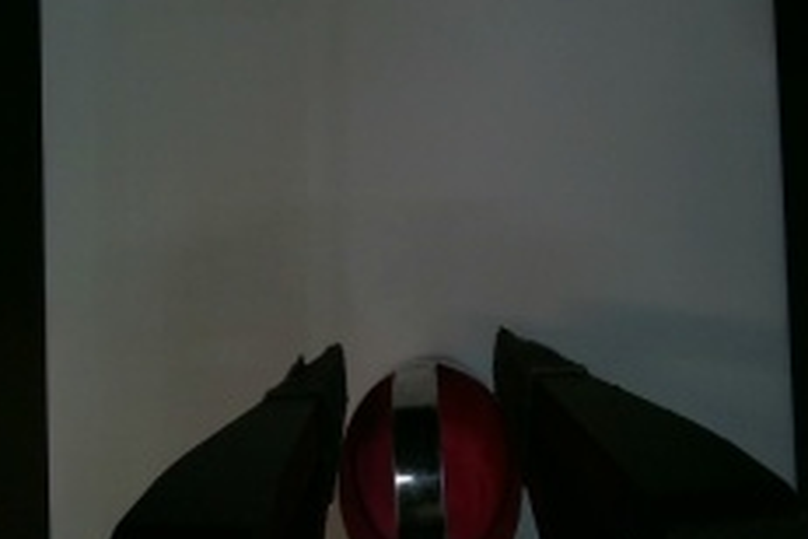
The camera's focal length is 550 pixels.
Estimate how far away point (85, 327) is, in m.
0.221
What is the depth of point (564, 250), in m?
0.204
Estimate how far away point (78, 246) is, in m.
0.223
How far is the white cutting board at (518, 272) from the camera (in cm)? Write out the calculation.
Actual span ≈ 28.3 cm
Endpoints: (46, 281), (781, 268)
Apparent span = sqrt((781 - 46)^2 + (281 - 268)^2) = 735 px
Distance from the camera = focal length * actual span / apparent span = 550 * 28.3 / 735 = 21.2 cm
